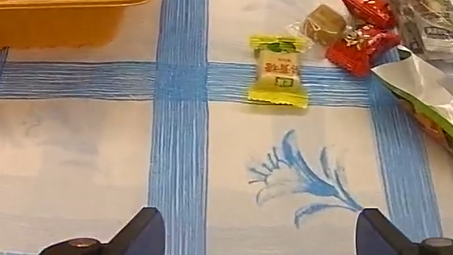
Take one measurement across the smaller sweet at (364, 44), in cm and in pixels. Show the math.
True span ≈ 3.2 cm
Edges: (341, 68), (380, 29)
Span in the image = √((380 − 341)² + (68 − 29)²) = 55 px
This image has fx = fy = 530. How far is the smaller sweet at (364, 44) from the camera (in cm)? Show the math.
Depth = focal length × true span / span in the image = 530 × 3.2 / 55 = 30.8 cm
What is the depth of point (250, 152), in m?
0.265
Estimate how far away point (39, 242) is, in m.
0.220
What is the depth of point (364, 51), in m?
0.295
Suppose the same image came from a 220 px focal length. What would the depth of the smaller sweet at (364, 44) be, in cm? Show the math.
Depth = focal length × true span / span in the image = 220 × 3.2 / 55 = 12.8 cm
